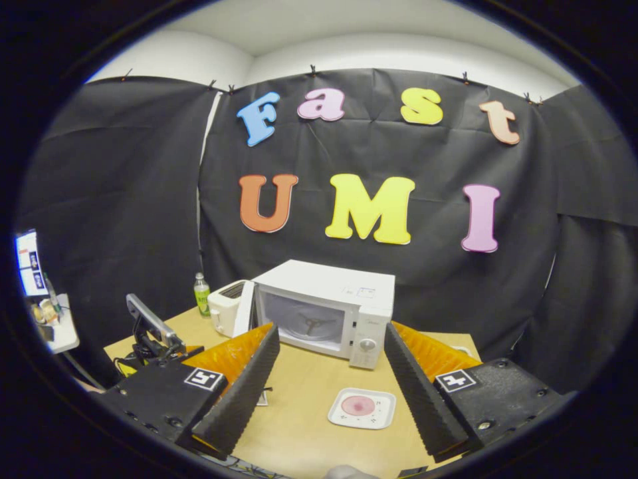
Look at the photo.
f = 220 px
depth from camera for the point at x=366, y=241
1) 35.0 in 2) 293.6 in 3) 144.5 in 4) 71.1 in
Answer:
1
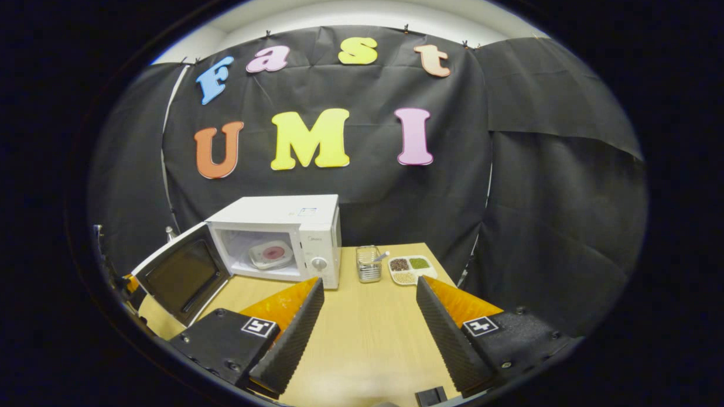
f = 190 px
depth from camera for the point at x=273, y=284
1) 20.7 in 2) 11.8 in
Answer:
1
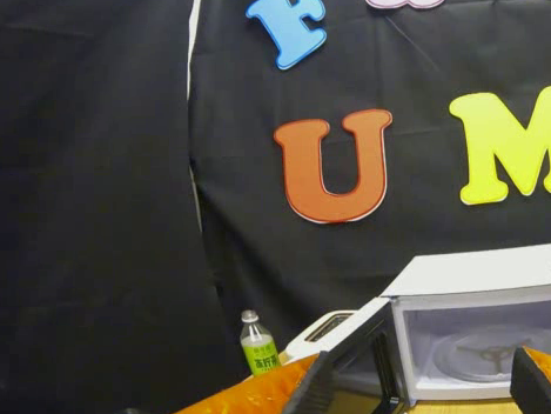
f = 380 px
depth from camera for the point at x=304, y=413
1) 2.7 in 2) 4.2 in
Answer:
2
